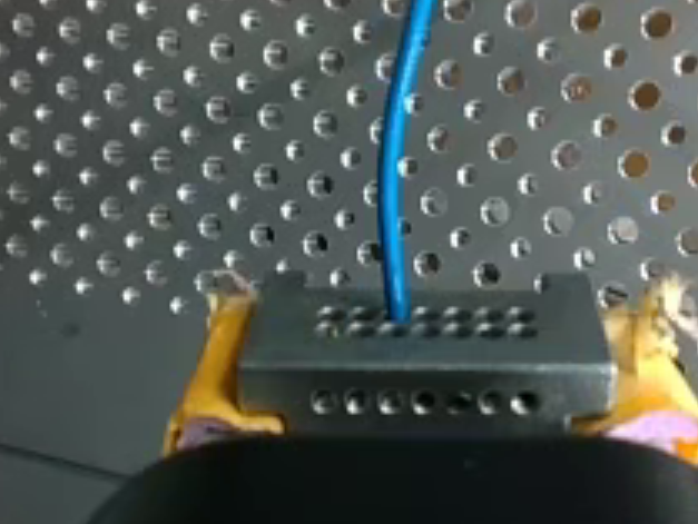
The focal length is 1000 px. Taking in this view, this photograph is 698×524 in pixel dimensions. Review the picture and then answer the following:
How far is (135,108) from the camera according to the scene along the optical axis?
354 mm

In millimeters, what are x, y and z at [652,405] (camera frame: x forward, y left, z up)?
(115, -36, -17)

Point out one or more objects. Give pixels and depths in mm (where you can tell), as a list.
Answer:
- grey connector (419, 355): 111 mm
- blue cable (392, 148)

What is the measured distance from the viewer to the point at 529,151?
0.989 feet

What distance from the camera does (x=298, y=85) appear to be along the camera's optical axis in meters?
0.330

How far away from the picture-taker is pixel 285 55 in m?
0.333

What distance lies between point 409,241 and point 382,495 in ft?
0.791

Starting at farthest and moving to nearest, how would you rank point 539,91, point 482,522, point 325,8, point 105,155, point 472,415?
point 105,155 > point 325,8 > point 539,91 > point 472,415 > point 482,522

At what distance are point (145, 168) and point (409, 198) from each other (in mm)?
98

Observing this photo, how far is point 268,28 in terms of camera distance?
12.99 inches

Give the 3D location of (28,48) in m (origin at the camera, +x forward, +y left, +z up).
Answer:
(0.368, 0.114, 0.076)

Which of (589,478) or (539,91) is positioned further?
(539,91)

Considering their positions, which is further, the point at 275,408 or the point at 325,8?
the point at 325,8

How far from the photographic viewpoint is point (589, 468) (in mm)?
83

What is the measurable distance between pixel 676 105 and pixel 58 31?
0.214 metres

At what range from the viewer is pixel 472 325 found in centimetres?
11.7

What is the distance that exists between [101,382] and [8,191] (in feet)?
0.257

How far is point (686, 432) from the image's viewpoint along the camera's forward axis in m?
0.117
